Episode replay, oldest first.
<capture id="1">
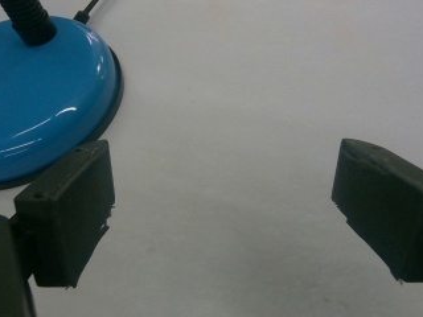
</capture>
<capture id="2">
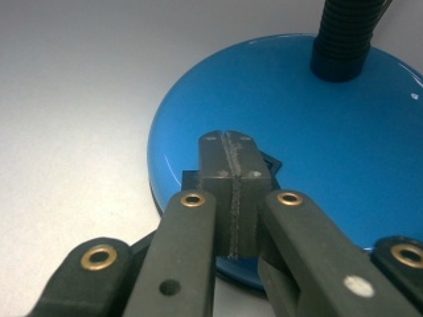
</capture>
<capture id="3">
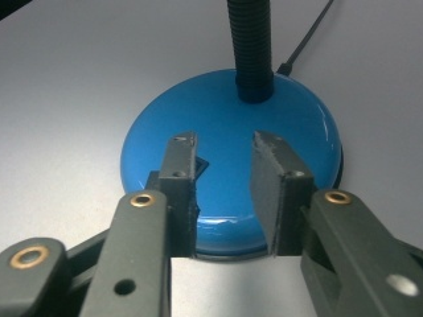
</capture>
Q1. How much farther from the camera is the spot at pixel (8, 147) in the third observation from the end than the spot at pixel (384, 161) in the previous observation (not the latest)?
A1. 3.9 cm.

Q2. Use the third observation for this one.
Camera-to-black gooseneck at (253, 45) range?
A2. 15.9 cm.

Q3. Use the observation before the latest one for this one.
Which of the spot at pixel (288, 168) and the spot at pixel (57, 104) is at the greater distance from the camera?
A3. The spot at pixel (57, 104).

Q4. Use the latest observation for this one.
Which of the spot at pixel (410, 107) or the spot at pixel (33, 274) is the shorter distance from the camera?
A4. The spot at pixel (33, 274).

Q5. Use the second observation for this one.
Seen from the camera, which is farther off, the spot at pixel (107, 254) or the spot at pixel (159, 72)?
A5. The spot at pixel (159, 72).

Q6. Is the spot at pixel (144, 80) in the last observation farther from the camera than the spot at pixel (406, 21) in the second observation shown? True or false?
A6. True.

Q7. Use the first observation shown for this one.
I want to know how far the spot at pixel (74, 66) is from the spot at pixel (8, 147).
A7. 6.4 cm.

